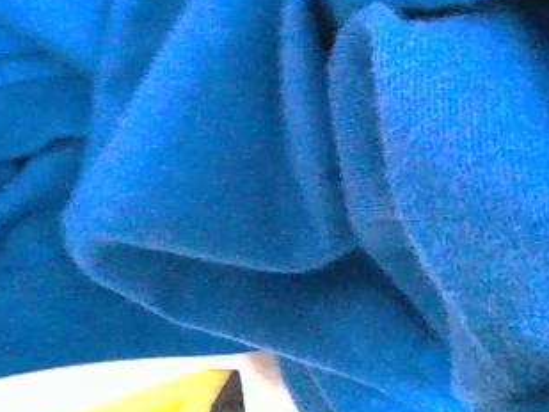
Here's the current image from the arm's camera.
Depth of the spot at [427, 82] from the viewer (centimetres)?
The spot at [427, 82] has a depth from the camera of 6.5 centimetres.
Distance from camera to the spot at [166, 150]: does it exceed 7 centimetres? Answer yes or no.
yes
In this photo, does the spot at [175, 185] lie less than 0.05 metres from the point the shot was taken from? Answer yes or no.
no
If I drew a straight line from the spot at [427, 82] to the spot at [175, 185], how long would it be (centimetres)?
The spot at [427, 82] and the spot at [175, 185] are 4.5 centimetres apart.
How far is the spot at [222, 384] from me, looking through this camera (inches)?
The spot at [222, 384] has a depth from the camera of 3.5 inches.
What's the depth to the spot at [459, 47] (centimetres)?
Measured from the camera, the spot at [459, 47] is 6.6 centimetres away.
